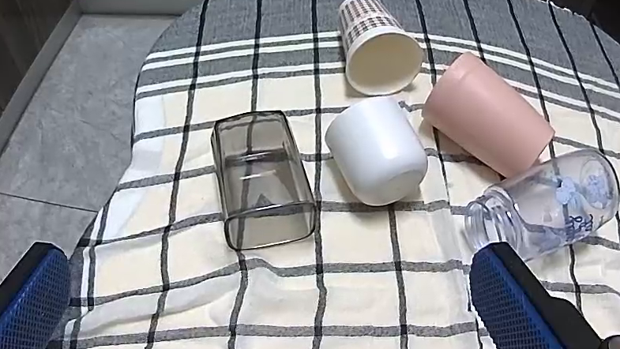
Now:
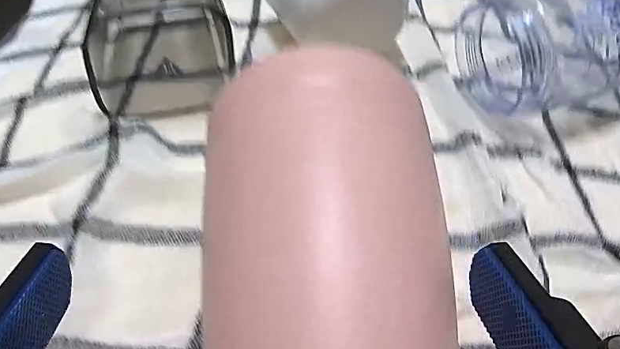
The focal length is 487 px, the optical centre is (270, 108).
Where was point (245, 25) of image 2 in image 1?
[312, 158]
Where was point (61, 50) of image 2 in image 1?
[178, 178]
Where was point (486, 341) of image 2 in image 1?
out of view
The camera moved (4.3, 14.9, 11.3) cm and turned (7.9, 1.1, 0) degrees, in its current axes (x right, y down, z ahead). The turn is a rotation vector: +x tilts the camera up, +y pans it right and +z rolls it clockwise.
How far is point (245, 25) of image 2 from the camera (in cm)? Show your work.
Same point in image 1: (312, 158)
Lens distortion: small
With the camera's turn undone = (312, 158) rotated by (-7.9, -1.1, 0) degrees = (303, 227)
Disparity in y = 227 - 25 = 202 px
Pixels from centre = 227 - 108 = 119 px
Depth = (focal length * move down - pixels from centre * move ahead) / disparity = (487 * 14.9 - 119 * 11.3) / 202 = (7256.3 - 1344.7) / 202 = 5911.6 / 202 = 29.3 cm
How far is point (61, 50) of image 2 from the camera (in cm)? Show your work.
Same point in image 1: (178, 178)
Lens distortion: too large to triangulate
Depth by eye ≈ 27.5 cm
